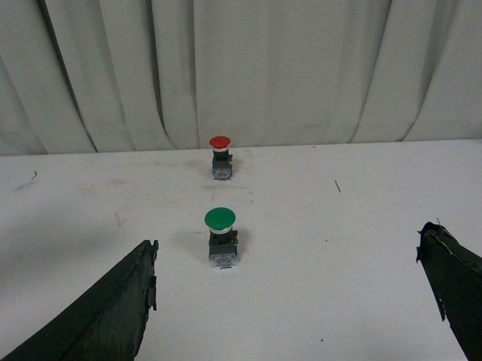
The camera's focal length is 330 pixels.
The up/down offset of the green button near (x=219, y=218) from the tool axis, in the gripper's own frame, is 7.3 in down.
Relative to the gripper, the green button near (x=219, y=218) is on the left.
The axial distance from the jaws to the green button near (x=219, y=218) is 9.5 in.
